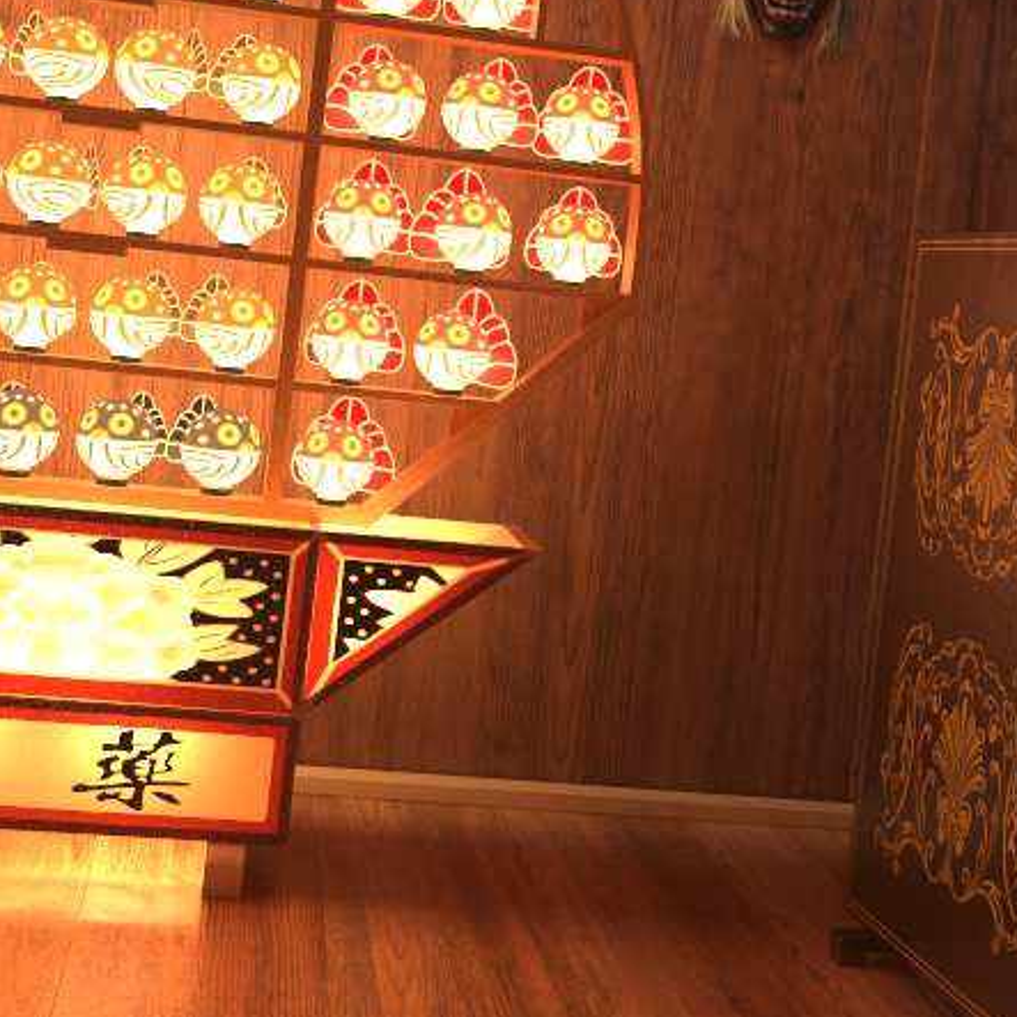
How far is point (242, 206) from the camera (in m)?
3.555
